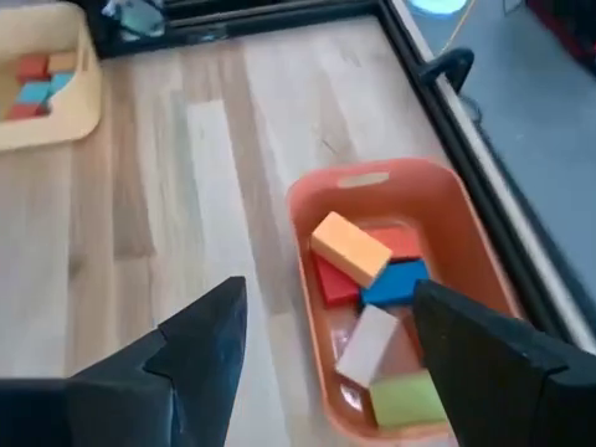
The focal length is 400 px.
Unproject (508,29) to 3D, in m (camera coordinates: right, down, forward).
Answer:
(1.035, -0.957, 1.975)

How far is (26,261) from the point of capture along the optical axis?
39.0 cm

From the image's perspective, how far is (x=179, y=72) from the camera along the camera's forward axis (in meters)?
0.515

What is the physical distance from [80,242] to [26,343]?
10.2 cm

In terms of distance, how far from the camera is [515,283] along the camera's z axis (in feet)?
1.199

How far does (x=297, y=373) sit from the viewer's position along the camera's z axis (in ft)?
1.108

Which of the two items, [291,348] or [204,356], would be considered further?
[291,348]

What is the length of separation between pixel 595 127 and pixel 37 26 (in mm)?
1961

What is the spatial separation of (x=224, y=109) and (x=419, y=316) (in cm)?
43.0

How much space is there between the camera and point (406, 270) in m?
0.349

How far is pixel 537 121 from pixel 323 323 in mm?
1736

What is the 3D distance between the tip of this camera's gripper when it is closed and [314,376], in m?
0.252

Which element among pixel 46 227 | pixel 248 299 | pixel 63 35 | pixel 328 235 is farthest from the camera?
pixel 63 35

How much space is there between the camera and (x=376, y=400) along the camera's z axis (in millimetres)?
289

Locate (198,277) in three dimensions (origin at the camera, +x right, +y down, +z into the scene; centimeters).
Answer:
(-9.5, 5.1, 38.0)

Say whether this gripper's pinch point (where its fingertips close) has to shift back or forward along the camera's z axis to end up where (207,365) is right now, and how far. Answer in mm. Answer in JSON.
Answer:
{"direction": "back", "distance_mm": 35}

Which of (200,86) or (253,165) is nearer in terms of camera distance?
(253,165)

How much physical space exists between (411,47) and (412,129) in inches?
5.27

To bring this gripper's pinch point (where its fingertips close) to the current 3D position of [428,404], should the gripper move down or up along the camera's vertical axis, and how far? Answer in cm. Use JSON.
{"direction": "down", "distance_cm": 10.8}

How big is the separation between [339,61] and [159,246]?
0.324 metres

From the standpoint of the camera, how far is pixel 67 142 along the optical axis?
46.0cm

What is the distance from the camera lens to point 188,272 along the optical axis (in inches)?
15.05

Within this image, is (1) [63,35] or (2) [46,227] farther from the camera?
(1) [63,35]

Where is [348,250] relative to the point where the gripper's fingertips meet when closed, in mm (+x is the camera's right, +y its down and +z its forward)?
(31, 3, 218)

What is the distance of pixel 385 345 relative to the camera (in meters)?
0.313

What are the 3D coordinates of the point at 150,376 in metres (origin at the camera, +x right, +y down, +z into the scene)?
(-0.021, 0.022, 0.058)

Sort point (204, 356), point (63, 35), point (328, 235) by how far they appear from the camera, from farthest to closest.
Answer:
point (63, 35), point (328, 235), point (204, 356)
